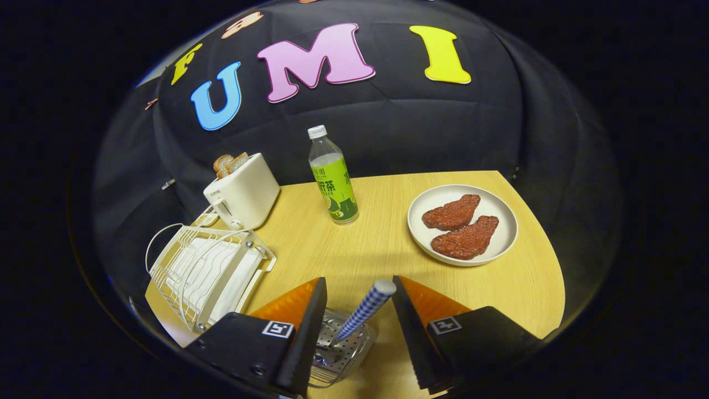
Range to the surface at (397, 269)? 9.9 inches
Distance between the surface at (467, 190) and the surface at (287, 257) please 15.4 inches
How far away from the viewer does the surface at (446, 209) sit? 12.0 inches
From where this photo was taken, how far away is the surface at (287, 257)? 12.5 inches
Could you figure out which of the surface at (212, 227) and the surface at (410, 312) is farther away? the surface at (212, 227)
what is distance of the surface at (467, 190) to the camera 12.8 inches
